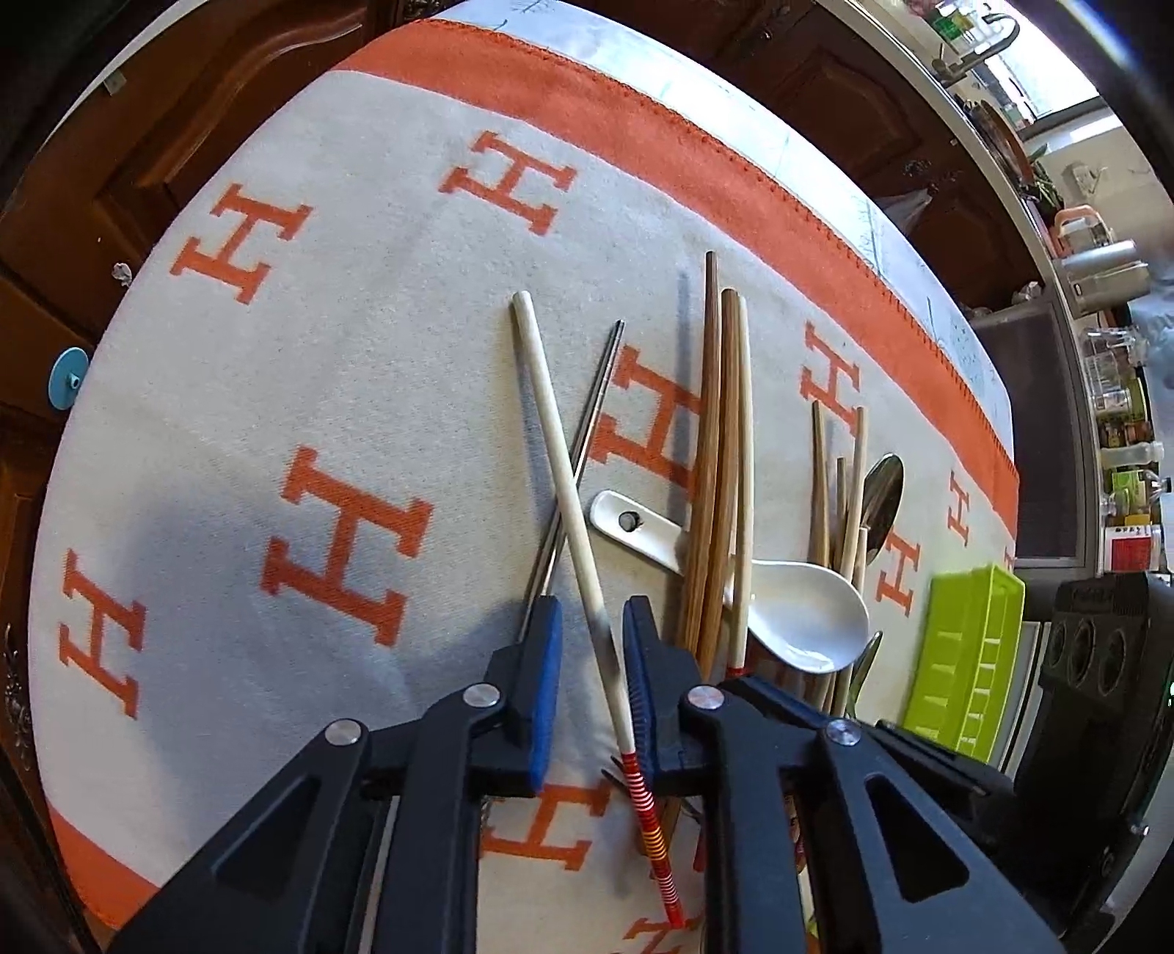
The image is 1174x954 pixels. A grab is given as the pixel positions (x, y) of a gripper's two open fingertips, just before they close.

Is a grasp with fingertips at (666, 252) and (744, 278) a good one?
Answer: No

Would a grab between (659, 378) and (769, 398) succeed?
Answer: Yes

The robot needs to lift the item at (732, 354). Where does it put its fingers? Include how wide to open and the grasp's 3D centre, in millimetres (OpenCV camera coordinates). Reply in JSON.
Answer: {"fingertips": [[668, 432], [756, 448]], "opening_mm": 41, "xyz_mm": [48, -21, 160]}

